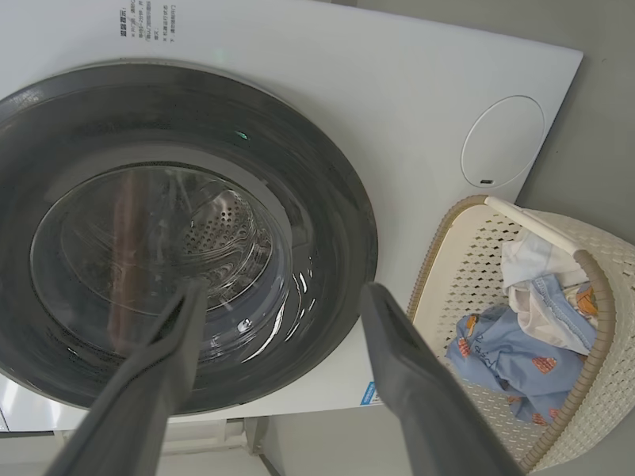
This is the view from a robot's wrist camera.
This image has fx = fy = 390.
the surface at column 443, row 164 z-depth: 46.2 cm.
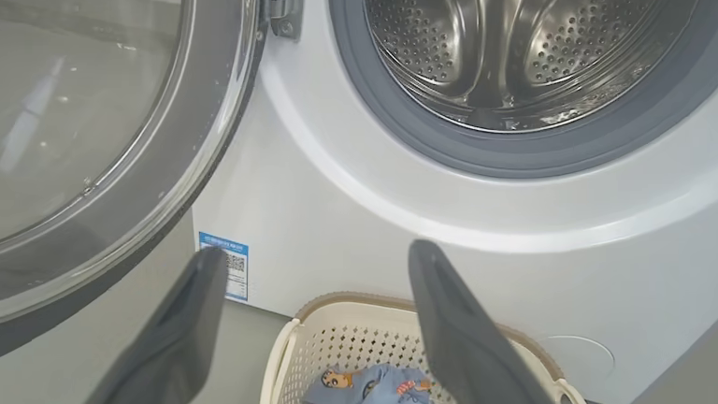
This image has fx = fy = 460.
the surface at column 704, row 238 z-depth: 42.9 cm.
